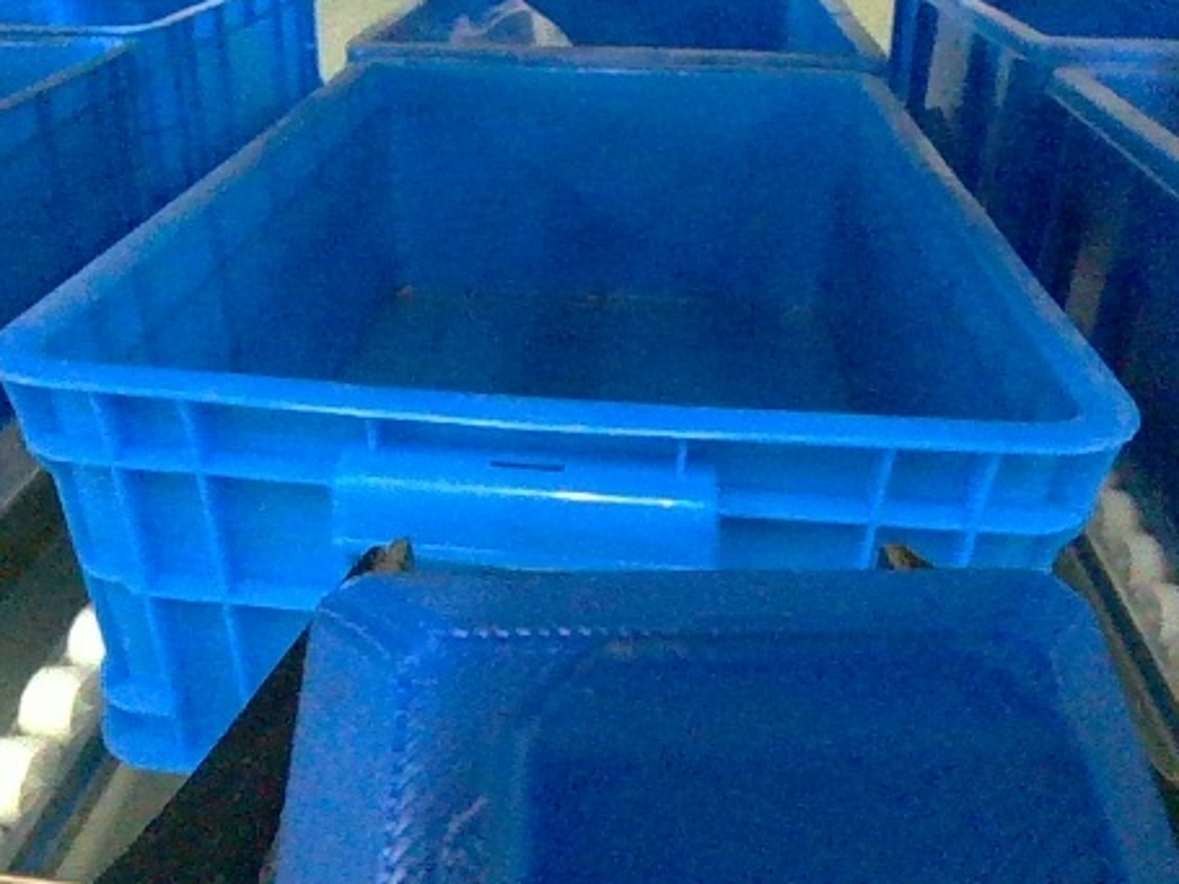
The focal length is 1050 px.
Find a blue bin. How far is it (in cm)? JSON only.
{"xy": [618, 322], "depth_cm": 67.6}
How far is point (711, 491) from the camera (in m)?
0.269
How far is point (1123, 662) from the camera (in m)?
0.475
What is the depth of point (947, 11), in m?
0.835
